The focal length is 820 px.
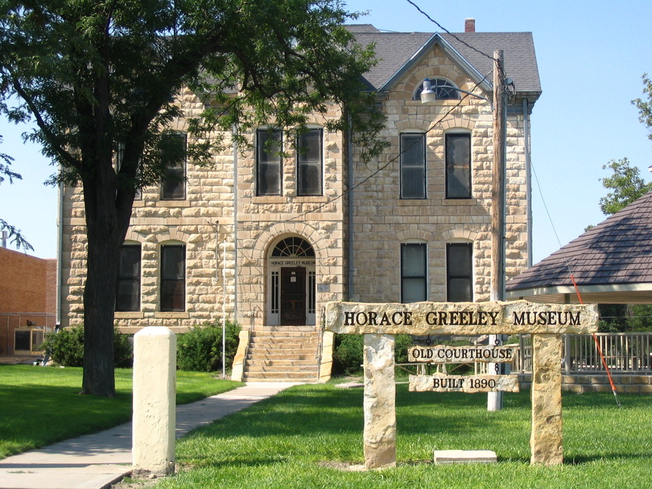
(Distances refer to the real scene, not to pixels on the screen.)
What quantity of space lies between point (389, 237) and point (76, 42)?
15.0 meters

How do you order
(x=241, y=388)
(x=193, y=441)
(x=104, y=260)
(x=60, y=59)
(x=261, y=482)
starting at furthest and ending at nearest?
(x=241, y=388), (x=104, y=260), (x=60, y=59), (x=193, y=441), (x=261, y=482)

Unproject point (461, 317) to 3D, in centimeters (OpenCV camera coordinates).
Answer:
(148, 80, 899)

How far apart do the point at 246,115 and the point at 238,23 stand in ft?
17.7

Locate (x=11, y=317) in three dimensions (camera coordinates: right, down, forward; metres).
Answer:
(-15.44, 3.59, 40.41)

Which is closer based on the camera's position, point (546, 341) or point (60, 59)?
point (546, 341)

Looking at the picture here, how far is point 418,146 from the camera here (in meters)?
27.1

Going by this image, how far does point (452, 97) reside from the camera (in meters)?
27.1

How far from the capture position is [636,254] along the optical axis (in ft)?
64.6

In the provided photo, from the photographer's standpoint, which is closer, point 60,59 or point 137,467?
point 137,467

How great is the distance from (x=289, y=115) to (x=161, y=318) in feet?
32.5

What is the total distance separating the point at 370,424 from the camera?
346 inches

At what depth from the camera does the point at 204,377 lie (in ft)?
77.9

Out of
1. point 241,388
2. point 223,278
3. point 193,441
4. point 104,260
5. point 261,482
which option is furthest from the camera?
point 223,278

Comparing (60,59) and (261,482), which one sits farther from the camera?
(60,59)

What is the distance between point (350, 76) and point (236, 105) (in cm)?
338

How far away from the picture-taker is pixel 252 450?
400 inches

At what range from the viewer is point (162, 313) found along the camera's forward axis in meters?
26.8

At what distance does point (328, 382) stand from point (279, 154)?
21.6ft

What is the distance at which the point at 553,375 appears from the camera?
29.7 feet

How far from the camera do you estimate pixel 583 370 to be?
778 inches

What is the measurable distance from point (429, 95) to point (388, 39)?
13546 mm

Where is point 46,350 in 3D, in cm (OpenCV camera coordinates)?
(-898, 342, 2642)
